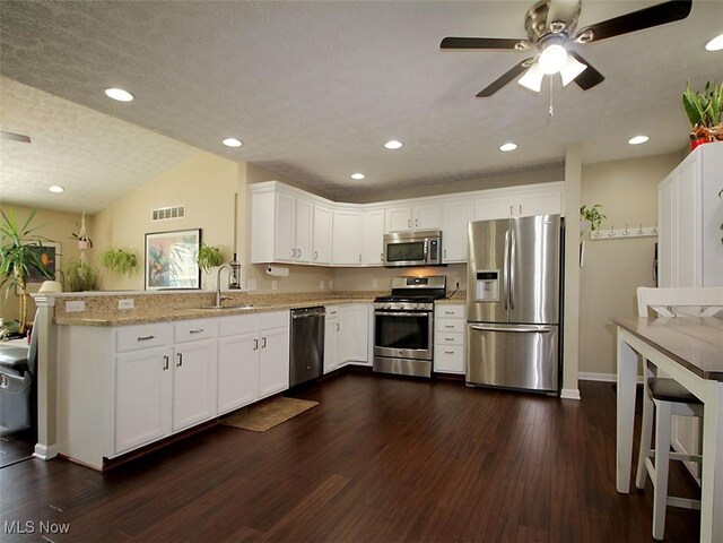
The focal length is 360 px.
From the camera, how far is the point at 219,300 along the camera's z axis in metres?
3.57

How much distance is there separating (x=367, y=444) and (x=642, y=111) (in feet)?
11.2

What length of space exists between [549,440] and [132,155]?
247 inches

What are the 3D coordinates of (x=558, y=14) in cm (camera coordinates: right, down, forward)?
(89, -115, 163)

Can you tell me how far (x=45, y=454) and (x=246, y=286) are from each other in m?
2.22

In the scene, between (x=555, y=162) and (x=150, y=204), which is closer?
(x=555, y=162)

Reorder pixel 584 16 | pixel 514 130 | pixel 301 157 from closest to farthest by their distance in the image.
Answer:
pixel 584 16 < pixel 514 130 < pixel 301 157

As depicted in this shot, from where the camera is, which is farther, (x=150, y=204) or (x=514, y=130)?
(x=150, y=204)

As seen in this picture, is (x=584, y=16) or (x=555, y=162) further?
(x=555, y=162)

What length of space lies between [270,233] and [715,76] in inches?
155

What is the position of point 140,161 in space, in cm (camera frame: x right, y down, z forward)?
(-342, -170, 562)

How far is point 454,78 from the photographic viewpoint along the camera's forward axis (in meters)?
2.46

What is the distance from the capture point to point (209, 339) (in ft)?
9.36

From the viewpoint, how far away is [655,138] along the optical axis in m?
3.58

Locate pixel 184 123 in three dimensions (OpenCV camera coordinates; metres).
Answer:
(-1.53, -1.28, 3.15)

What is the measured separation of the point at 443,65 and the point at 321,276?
147 inches

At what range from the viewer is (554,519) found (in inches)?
70.2

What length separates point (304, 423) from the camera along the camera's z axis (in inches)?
118

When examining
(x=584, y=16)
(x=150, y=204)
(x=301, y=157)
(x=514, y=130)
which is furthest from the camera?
(x=150, y=204)

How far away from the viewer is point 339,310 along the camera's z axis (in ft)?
15.4

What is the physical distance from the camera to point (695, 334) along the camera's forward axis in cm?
142

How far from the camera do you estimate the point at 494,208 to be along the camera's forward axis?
4.44m

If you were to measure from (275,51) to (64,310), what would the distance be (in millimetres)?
2175
